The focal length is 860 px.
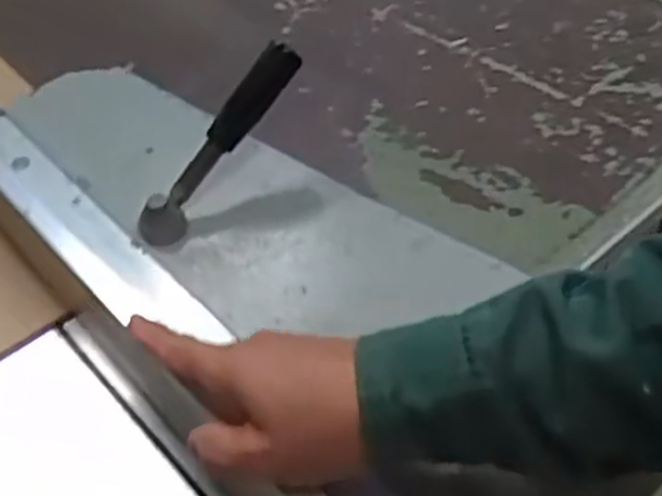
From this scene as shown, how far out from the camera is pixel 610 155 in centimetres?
66.4

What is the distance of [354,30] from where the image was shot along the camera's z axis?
78.6 centimetres

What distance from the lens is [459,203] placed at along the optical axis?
2.102 feet

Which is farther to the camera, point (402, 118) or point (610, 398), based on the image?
point (402, 118)

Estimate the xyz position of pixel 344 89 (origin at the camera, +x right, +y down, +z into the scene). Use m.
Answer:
(0.011, -0.133, 0.726)

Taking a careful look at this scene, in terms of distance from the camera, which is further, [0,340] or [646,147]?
[646,147]

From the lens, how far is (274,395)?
381 mm

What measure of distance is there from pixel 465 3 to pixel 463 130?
0.573 ft

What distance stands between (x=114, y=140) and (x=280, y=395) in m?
0.31

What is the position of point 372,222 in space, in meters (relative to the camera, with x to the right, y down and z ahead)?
(0.027, -0.016, 0.563)

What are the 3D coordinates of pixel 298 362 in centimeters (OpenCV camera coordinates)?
(-1.5, 5.2, 39.1)

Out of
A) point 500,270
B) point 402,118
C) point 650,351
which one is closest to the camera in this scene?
point 650,351

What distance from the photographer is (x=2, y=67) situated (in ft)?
2.56

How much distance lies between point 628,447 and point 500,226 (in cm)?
27.8

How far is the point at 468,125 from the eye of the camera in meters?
0.70

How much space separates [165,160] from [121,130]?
51mm

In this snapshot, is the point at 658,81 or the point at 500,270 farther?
the point at 658,81

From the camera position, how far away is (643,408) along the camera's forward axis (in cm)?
35.7

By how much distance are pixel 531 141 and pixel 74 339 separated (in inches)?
14.62

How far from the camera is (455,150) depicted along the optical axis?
680 mm

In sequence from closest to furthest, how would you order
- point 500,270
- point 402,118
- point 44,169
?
1. point 500,270
2. point 44,169
3. point 402,118

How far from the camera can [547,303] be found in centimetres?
37.4

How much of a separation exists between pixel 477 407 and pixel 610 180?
13.43 inches
